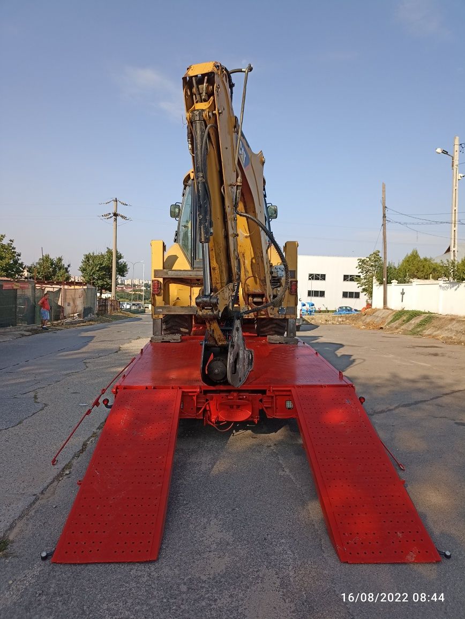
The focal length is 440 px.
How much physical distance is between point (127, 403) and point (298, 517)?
1927 mm

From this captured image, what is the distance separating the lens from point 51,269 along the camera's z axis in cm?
4581

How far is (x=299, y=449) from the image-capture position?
5109mm

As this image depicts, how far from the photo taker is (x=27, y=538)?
10.6 ft

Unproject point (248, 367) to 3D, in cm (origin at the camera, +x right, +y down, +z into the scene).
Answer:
(18, 64, 489)

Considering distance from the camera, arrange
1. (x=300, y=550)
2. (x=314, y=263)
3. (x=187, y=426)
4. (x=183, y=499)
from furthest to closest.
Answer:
(x=314, y=263) → (x=187, y=426) → (x=183, y=499) → (x=300, y=550)

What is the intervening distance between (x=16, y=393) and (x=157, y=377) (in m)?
3.99

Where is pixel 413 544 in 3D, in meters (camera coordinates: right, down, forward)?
(1.25, 1.62, 3.06)

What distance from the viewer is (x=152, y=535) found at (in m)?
3.09

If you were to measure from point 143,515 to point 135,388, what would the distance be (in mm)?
1601

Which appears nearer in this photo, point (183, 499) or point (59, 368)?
point (183, 499)

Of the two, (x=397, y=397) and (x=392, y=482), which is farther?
(x=397, y=397)

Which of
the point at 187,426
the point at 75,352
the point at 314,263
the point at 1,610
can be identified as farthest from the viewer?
the point at 314,263

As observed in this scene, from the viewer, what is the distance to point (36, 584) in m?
2.72

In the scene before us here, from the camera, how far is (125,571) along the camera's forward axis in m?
2.85

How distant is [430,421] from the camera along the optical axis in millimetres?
6328

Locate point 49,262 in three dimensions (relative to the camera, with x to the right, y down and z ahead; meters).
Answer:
(-18.85, -4.83, 45.81)

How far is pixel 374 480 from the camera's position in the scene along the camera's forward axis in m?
3.56

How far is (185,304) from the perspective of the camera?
24.5 ft

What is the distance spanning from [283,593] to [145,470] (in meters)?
1.43

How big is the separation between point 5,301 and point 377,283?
27.7m

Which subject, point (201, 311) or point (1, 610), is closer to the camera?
point (1, 610)

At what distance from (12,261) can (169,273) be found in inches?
1249
